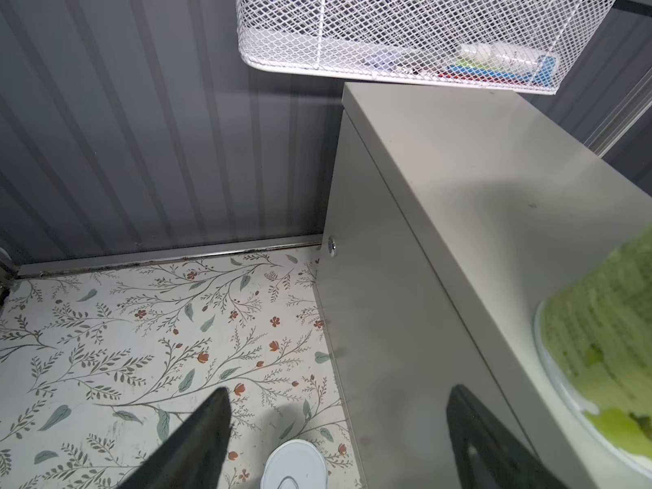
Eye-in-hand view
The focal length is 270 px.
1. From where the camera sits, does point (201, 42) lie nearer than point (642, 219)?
Nope.
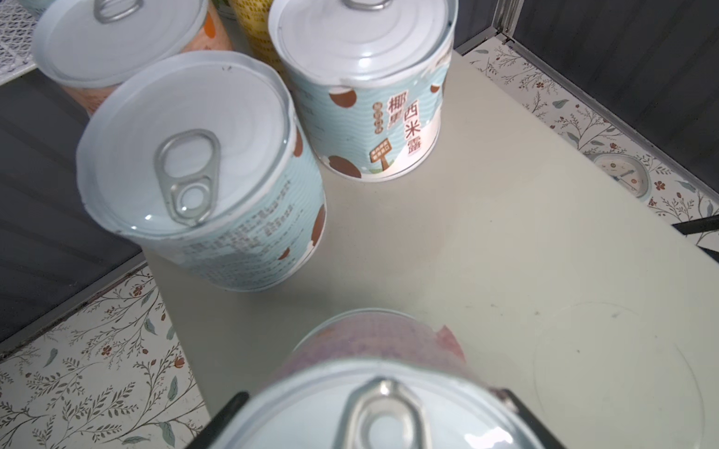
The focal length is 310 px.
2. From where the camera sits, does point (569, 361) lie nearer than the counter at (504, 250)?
Yep.
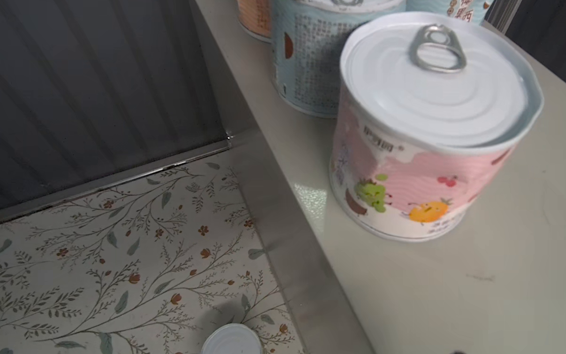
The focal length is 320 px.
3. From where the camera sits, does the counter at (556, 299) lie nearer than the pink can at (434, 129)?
Nope.
